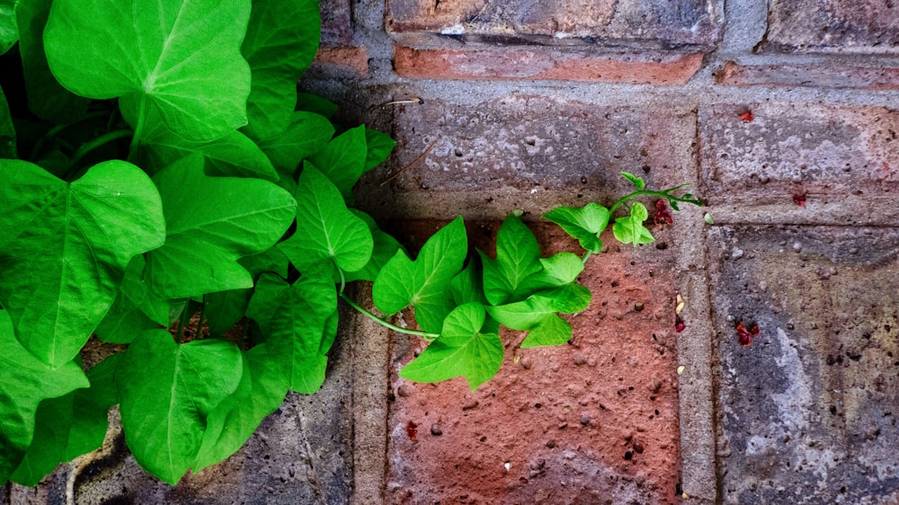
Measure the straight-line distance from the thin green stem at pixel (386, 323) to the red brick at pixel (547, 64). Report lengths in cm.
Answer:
20.5
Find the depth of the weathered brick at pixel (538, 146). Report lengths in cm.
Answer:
57.2
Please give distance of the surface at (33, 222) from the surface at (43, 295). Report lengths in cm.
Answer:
3.8
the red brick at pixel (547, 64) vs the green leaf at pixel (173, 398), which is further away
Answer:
red brick
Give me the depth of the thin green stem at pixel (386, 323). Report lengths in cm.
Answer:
53.0
